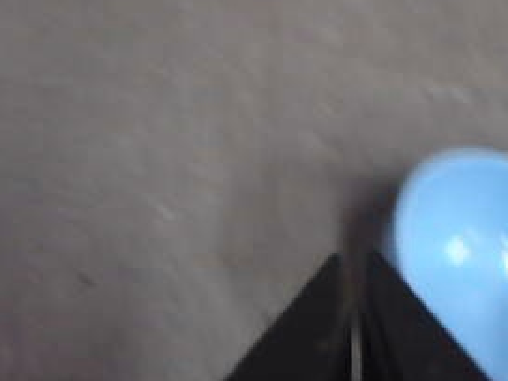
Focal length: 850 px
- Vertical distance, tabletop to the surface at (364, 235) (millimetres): 0
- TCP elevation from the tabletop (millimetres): 193
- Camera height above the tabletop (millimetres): 285
